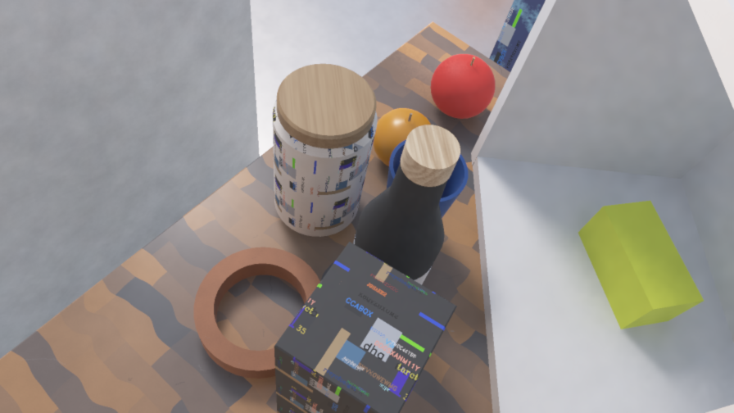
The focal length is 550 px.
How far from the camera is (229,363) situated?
0.424 metres

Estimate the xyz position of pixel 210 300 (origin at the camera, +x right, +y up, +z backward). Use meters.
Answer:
(-0.129, -0.077, -0.448)

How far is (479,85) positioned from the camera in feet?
1.869

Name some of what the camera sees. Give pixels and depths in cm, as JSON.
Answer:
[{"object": "block", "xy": [638, 265], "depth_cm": 46.8}, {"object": "jar", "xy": [321, 147], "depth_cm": 40.0}, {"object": "bottle", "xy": [411, 205], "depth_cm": 32.0}]

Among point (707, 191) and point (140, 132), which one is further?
point (140, 132)

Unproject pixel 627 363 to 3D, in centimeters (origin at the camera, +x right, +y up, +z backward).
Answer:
(22.7, -13.6, -47.5)

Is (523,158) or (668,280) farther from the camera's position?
(523,158)

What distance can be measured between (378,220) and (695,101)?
0.339 m

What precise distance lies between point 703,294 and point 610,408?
0.528 ft

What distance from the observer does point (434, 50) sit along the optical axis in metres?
0.673

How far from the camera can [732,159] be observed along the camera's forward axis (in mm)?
522

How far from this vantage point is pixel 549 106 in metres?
0.505

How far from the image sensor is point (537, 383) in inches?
17.92

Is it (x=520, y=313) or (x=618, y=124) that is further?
(x=618, y=124)

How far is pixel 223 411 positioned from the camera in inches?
16.84

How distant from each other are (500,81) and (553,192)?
0.564 ft

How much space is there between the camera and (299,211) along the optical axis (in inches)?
18.80

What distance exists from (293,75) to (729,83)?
0.939 ft
